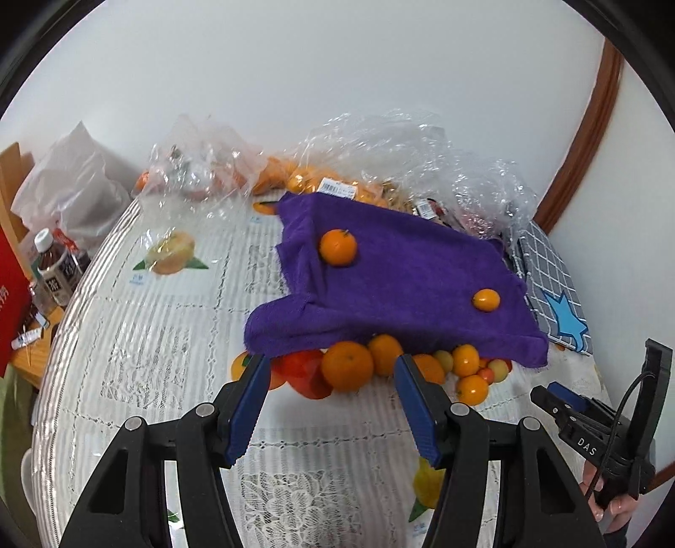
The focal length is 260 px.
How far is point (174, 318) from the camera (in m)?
0.202
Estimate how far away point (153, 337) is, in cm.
18.4
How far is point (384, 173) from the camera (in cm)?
41.5
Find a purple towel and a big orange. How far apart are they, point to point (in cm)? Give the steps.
Purple towel: at (413, 278), depth ≈ 32.0 cm
Big orange: at (348, 366), depth ≈ 19.1 cm
Gap across the image ≈ 11.7 cm
Depth gap = 32.0 - 19.1 = 12.9 cm
Distance = √(gap across the image² + depth gap²) = √(11.7² + 12.9²) = 17.4 cm
